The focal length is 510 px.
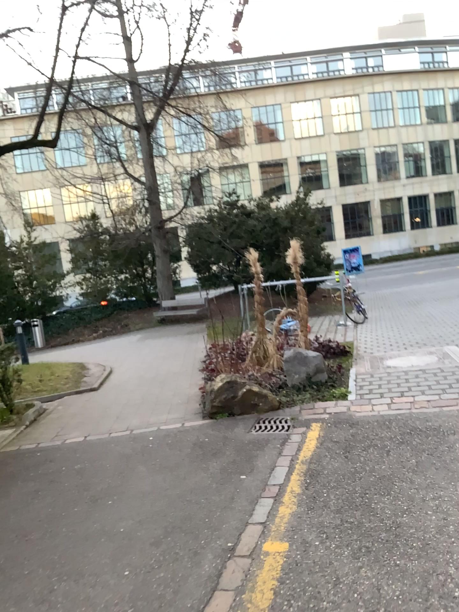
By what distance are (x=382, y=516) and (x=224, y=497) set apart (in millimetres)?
1049

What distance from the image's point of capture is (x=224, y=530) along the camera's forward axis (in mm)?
2982

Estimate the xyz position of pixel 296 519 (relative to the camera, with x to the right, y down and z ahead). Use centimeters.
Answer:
(40, 129, 300)

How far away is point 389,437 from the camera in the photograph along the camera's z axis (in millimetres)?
4070

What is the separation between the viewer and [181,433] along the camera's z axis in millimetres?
4945

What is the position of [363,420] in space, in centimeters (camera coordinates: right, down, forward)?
(121, 109, 458)

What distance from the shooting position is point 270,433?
15.2ft

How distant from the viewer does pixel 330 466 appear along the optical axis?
3.69 meters

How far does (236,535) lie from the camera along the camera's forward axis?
2916 mm

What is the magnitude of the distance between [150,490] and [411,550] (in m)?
1.85

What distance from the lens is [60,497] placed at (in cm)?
372

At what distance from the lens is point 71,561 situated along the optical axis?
2828mm

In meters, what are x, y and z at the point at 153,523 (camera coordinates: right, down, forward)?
(-0.47, 1.39, 3.16)

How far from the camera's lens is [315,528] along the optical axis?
2855 millimetres
